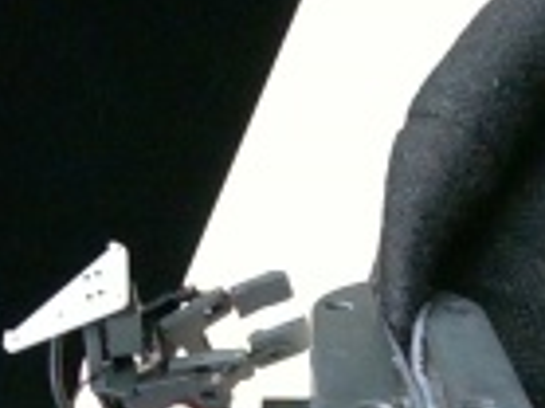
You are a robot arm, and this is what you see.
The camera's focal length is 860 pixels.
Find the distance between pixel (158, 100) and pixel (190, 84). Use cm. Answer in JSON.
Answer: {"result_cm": 6.6}
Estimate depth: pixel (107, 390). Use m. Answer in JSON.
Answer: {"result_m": 0.505}
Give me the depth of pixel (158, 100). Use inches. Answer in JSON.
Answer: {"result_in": 58.5}
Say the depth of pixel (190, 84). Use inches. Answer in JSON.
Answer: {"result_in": 59.6}
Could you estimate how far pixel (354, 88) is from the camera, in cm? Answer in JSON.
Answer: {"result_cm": 69.6}
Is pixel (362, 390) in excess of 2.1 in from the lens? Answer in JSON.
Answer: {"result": true}
